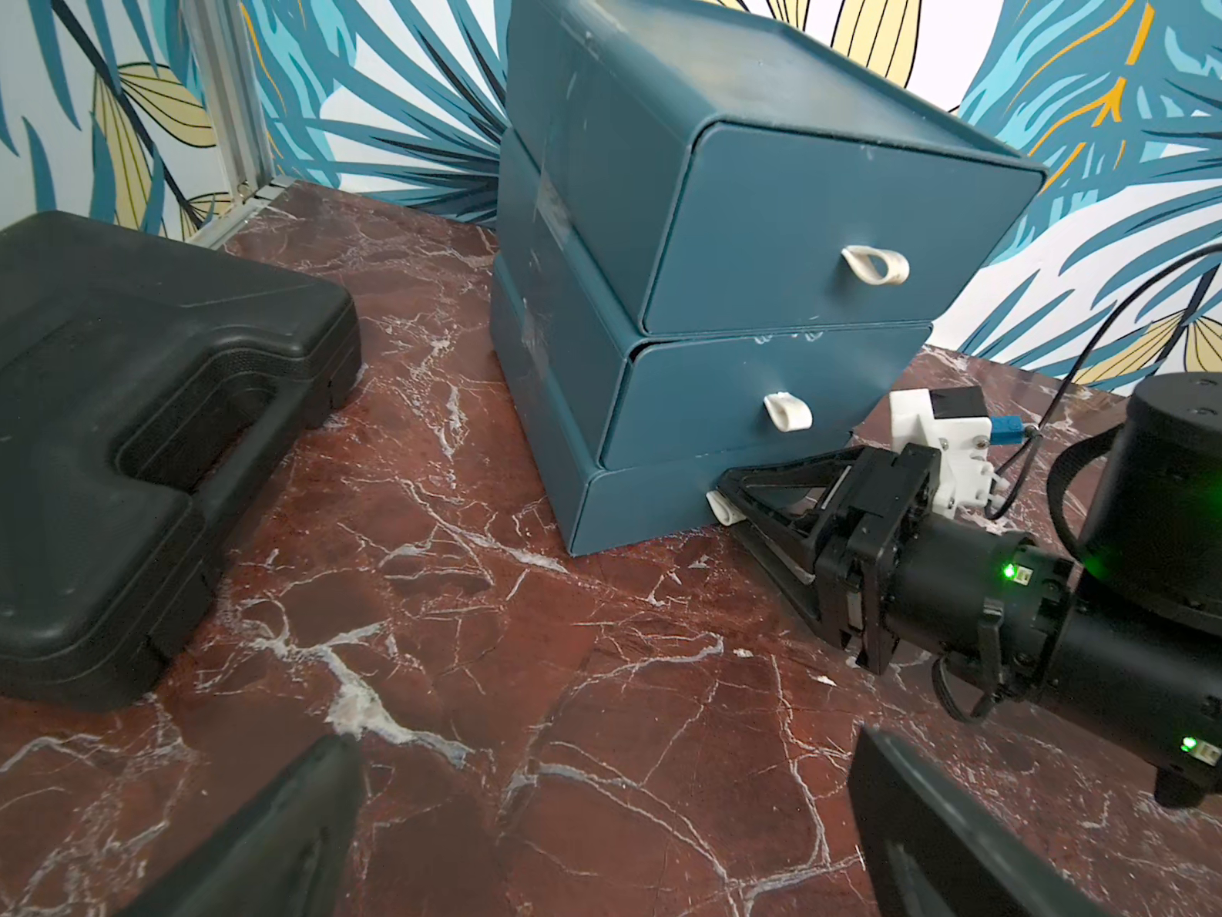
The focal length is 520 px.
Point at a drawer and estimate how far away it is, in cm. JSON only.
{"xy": [741, 159], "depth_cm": 16.4}
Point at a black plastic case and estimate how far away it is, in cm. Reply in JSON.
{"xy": [99, 374], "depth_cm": 24.0}
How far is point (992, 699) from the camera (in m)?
0.210
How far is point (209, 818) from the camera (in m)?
0.201
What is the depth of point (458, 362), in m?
0.402
